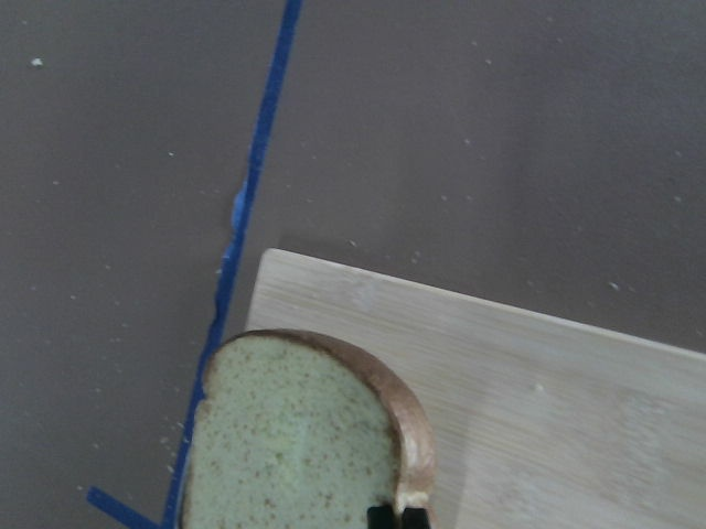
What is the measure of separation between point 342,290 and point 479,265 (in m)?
0.059

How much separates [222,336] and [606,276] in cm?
18.2

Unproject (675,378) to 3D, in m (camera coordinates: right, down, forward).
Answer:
(0.108, 0.039, 0.172)

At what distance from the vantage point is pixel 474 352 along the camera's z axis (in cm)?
19.8

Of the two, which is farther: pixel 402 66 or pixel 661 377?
pixel 402 66

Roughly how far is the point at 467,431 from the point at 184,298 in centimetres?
16.4

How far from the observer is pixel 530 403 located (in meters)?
0.186

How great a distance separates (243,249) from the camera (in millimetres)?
263

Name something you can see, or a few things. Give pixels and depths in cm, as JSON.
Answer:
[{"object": "slice", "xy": [292, 452], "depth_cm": 16.6}]

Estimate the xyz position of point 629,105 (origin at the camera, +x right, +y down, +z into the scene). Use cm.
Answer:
(10.7, -6.1, 19.8)

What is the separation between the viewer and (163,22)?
0.298m

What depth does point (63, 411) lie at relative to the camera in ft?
1.001

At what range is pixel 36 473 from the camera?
1.017 ft

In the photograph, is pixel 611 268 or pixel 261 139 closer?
pixel 611 268

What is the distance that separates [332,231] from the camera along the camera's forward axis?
0.244 meters

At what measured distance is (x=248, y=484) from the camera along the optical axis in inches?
6.79

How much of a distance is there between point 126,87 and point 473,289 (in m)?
0.239
